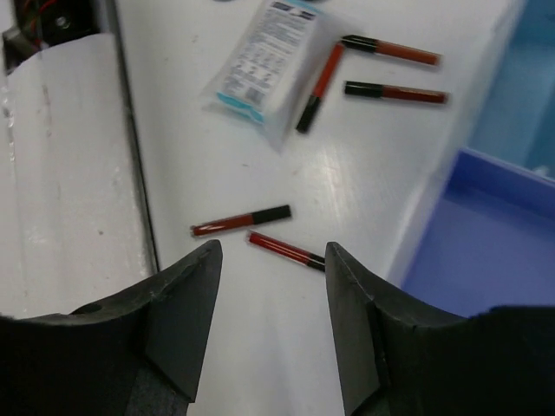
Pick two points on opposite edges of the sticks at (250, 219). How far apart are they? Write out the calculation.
Physical size: about 10.1 cm
Opposite edges: (193, 231), (290, 211)
Size in the image = sqrt((290 - 193)^2 + (231 - 211)^2) = 99 px
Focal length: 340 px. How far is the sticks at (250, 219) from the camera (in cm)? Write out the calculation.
Distance = focal length * physical size / size in the image = 340 * 10.1 / 99 = 34.7 cm
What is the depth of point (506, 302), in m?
0.299
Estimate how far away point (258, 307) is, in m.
0.331
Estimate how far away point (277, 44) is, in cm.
32.7
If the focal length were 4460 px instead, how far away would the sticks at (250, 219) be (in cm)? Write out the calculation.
Distance = focal length * physical size / size in the image = 4460 * 10.1 / 99 = 455.0 cm
